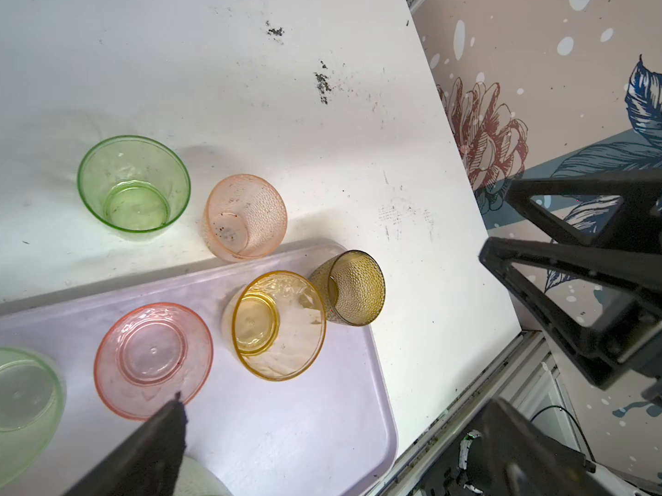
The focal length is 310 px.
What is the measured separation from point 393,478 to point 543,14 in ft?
2.269

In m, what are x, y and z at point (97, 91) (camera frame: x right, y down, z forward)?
(-0.229, -0.144, 0.303)

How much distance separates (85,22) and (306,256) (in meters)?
0.320

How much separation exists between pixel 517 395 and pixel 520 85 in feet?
1.700

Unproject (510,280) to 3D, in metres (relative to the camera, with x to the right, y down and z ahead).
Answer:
(0.096, 0.016, 0.165)

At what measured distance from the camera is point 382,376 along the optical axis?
0.403 metres

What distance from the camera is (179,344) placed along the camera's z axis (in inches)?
11.71

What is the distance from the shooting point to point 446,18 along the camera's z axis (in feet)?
2.040

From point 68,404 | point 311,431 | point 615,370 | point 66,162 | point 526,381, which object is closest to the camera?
point 615,370

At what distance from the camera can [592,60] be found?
1.501ft

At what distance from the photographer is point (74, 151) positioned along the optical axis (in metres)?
0.285

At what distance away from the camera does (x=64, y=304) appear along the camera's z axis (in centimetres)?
25.3

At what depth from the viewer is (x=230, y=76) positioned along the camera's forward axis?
37.9 cm

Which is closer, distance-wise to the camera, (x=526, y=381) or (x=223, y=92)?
(x=223, y=92)

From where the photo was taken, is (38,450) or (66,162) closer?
(38,450)

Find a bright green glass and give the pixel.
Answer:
(134, 190)

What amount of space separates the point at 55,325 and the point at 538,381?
732 millimetres

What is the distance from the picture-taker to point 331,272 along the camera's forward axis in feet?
1.015
